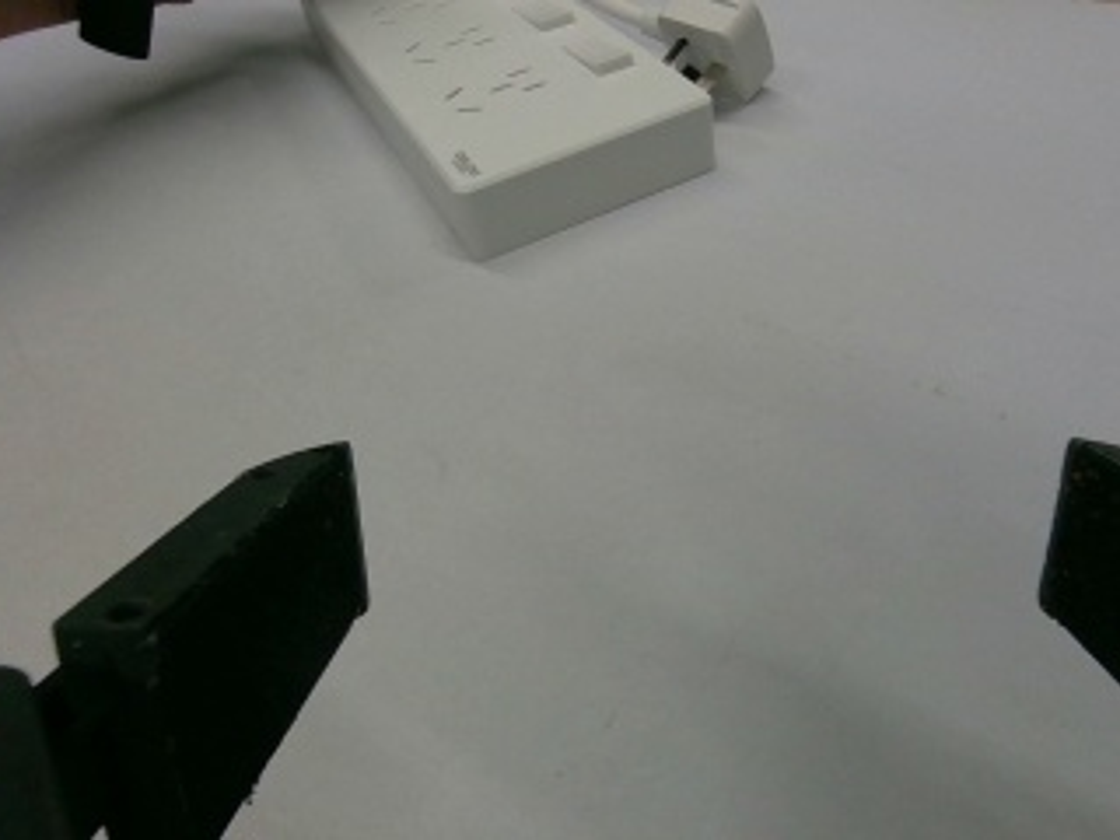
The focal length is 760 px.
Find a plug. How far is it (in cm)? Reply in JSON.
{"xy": [715, 36], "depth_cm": 24.9}
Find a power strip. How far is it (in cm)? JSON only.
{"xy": [540, 124], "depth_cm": 22.9}
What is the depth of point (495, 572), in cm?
15.8
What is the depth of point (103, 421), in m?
0.198
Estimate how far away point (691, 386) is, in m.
0.187
